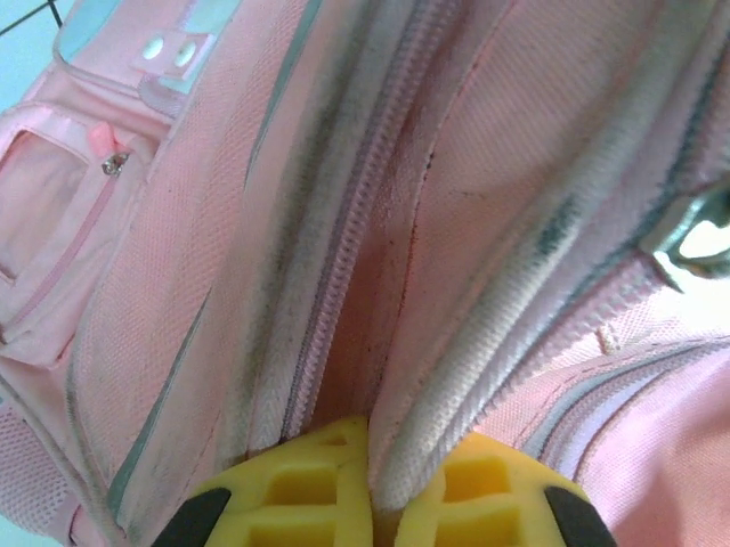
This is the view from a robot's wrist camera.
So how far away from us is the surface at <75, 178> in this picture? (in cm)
22.8 cm.
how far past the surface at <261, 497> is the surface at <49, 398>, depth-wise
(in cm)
13.0 cm.
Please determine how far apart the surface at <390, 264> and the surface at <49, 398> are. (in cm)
18.8 cm.
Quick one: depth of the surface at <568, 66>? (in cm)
6.3 cm.
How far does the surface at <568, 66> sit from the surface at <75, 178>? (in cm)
24.2 cm.
